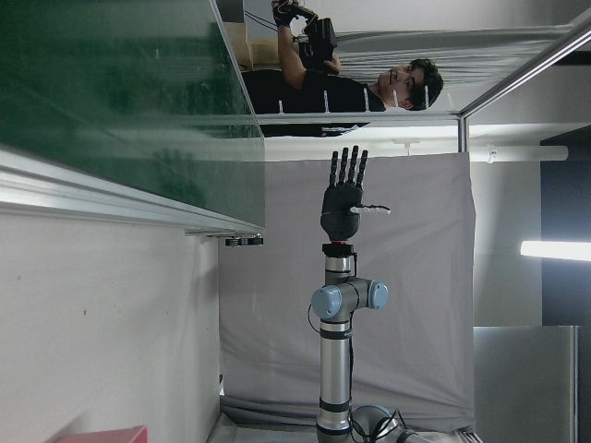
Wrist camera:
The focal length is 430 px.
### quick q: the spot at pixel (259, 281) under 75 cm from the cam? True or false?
False

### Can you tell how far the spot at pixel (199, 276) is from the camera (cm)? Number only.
130.1

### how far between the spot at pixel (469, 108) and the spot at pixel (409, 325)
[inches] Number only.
32.0

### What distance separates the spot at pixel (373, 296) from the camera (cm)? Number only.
114.8

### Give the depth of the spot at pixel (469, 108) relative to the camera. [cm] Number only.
150.2

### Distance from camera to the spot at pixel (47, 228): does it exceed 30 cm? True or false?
True

